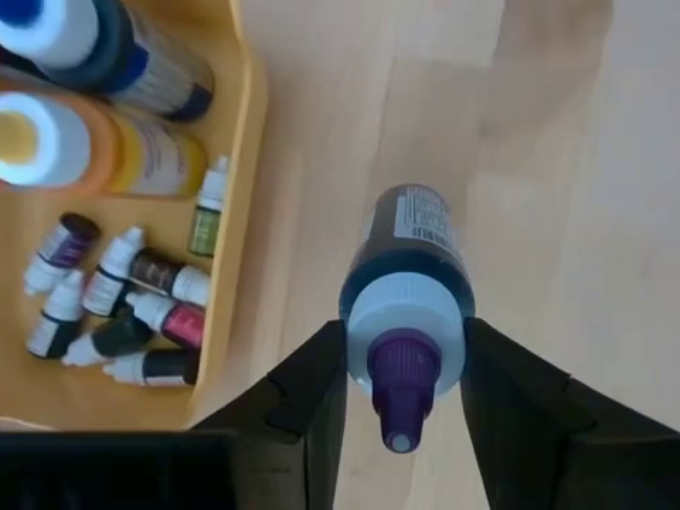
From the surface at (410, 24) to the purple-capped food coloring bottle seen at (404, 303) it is 169 millimeters.
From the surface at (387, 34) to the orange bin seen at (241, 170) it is 96 millimeters.
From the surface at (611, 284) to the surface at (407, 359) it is 171 millimeters.
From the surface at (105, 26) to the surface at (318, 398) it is 152 millimeters.
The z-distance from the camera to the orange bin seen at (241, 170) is 196 millimeters.
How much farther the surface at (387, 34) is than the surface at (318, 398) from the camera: 150 millimeters.
